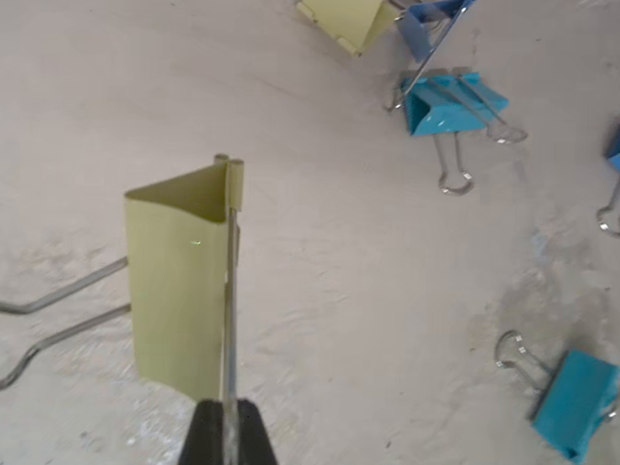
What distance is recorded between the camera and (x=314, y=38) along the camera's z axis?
27.7 cm

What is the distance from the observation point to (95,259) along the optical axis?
229 millimetres

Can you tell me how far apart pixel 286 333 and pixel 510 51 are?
0.755 ft

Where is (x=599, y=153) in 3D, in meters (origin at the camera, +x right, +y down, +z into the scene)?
(0.188, -0.052, 0.338)

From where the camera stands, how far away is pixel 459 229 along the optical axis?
0.989ft

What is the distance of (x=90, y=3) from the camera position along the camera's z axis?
0.23 metres

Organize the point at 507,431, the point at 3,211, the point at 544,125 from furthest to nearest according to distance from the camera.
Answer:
the point at 544,125
the point at 507,431
the point at 3,211

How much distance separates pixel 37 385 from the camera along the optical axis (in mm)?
217

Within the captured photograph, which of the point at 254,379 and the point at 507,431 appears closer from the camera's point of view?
the point at 254,379

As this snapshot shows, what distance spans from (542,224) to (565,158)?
0.05 metres

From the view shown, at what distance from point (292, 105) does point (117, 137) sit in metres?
0.11

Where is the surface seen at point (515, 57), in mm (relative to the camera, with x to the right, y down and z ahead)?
(135, -111, 323)

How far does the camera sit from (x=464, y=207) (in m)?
0.30

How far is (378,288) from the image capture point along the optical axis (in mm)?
282

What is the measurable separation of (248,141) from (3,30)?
15.1 cm

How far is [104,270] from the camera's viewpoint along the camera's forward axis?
23.0 cm

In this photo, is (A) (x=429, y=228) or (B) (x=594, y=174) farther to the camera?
(B) (x=594, y=174)

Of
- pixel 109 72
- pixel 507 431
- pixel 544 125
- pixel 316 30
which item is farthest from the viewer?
pixel 544 125

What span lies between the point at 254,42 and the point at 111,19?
0.283ft

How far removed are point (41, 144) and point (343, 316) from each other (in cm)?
19.2

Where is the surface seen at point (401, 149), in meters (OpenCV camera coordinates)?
(0.054, -0.049, 0.292)

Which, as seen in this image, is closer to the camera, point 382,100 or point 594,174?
point 382,100

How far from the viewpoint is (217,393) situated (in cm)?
10.9
